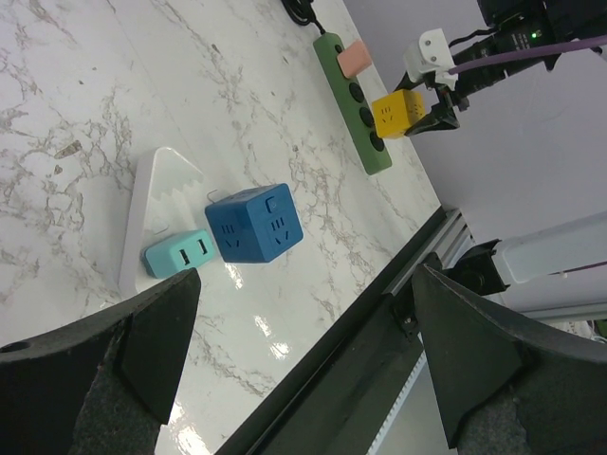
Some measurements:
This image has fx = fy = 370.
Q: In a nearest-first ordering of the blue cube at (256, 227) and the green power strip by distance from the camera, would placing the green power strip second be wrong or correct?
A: correct
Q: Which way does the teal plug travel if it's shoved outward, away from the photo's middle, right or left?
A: left
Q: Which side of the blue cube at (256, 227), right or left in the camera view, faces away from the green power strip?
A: left
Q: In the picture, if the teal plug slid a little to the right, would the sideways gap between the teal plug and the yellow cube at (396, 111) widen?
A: no
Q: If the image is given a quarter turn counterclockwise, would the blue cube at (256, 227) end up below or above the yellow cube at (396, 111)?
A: below
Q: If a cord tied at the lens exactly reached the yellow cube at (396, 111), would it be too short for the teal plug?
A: no
